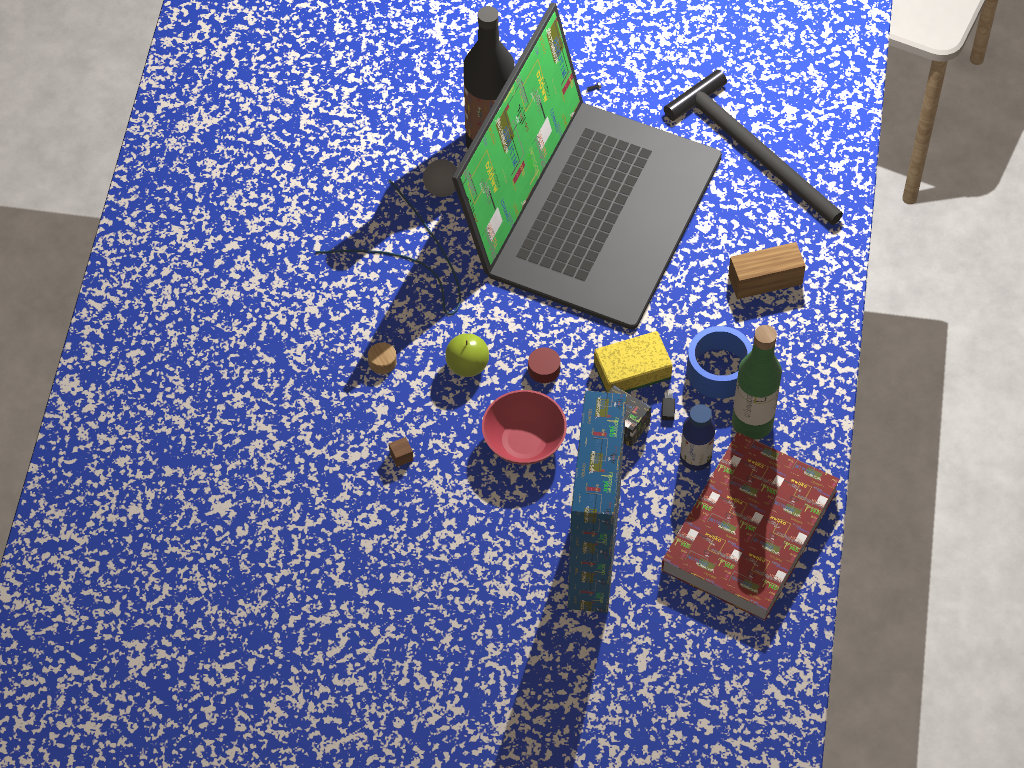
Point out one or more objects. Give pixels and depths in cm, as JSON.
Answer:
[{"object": "plug", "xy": [668, 406], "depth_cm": 365.6}, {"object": "box", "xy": [596, 501], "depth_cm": 327.0}]

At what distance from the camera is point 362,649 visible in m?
3.466

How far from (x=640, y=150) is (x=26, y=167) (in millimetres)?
1557

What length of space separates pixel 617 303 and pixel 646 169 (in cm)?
25.1

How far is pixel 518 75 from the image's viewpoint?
3.720 m

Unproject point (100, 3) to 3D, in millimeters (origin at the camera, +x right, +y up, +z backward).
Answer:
(-837, 774, -5175)

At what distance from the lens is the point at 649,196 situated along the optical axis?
3853 mm

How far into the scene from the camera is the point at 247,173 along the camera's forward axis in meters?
3.893

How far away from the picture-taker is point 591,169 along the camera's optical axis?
387.9 cm

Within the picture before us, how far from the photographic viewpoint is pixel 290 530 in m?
3.564

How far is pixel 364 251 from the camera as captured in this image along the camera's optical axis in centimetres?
381.2

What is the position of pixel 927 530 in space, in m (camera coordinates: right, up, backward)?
(0.739, -0.260, -4.524)

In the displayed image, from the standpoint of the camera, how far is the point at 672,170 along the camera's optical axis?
3.879 m

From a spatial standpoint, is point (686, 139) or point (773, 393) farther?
point (686, 139)

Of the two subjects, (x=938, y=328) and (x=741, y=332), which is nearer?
(x=741, y=332)

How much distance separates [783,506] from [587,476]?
381 mm

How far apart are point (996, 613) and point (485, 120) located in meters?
1.407

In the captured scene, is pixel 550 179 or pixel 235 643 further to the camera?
pixel 550 179
